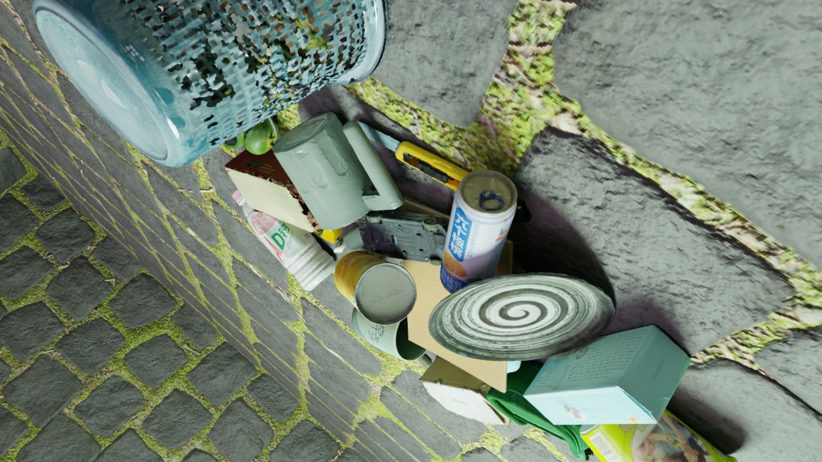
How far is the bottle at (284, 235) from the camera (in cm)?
94.0
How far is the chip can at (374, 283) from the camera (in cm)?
73.6
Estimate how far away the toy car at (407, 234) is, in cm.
64.0
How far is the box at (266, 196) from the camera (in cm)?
79.4
